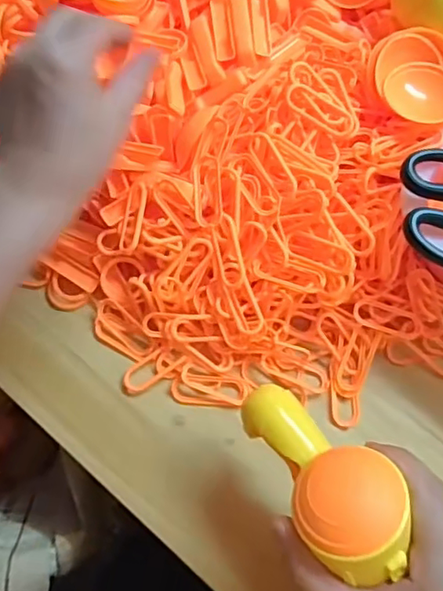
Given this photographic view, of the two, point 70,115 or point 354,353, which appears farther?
point 354,353

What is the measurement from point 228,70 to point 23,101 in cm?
17.0

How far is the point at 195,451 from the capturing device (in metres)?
0.413

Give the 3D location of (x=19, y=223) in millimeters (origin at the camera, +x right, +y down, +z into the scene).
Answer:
(-109, -40, 307)

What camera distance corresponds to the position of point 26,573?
0.457 meters

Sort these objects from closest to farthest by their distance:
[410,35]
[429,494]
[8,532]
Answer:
[429,494] → [410,35] → [8,532]

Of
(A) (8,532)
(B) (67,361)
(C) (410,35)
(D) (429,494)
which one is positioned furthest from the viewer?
(A) (8,532)

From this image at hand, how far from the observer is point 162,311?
0.420 meters

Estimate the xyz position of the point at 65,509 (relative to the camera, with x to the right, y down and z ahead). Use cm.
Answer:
(-13.0, 17.8, 49.3)

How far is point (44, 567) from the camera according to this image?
46.0 cm

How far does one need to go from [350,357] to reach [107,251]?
0.199 metres

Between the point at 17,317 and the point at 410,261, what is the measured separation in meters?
0.308

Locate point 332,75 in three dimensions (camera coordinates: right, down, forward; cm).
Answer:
(7.9, -15.7, 38.6)

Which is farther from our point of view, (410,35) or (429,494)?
(410,35)

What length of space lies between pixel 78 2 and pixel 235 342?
0.956 ft

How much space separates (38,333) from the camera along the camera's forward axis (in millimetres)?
443

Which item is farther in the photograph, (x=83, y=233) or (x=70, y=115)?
(x=83, y=233)

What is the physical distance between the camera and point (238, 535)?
396 mm

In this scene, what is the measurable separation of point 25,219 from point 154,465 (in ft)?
0.662

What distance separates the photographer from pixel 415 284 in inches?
16.33

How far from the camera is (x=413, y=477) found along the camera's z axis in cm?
28.6

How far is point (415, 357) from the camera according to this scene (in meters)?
0.429

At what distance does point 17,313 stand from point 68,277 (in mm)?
49
